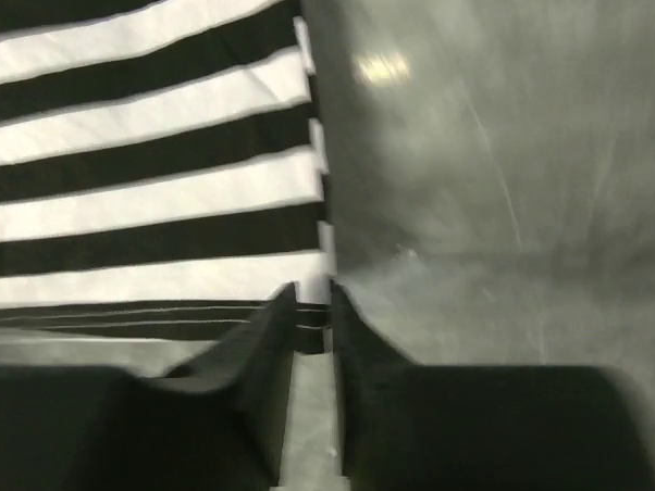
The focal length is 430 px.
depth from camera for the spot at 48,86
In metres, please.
0.222 m.
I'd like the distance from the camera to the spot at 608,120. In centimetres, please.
15.5 cm.
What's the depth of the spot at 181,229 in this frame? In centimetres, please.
22.2 cm.
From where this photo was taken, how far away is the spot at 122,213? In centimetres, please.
23.2 cm.
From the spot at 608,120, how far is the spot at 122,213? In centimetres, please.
23.0 cm.
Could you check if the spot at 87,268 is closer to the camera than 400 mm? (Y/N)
Y.
